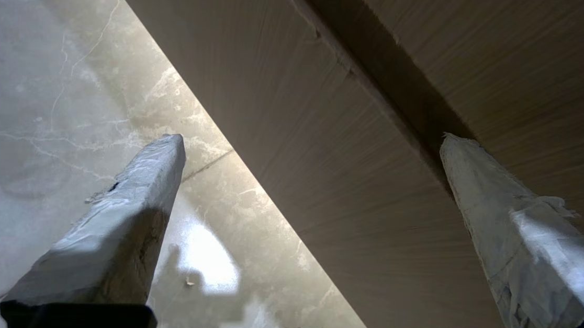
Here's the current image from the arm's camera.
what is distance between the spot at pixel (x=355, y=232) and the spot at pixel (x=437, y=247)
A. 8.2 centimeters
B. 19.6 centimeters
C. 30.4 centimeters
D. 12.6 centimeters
A.
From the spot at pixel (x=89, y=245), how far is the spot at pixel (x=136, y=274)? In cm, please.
1.5 centimeters
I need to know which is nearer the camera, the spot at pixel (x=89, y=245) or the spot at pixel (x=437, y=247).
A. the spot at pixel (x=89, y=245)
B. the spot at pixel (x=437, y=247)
A.
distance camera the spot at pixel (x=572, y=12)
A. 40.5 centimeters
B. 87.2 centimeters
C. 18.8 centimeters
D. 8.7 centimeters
D.
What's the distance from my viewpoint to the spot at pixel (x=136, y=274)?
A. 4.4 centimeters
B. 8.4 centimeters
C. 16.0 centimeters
B.
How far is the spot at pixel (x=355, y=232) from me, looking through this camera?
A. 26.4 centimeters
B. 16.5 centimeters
A.
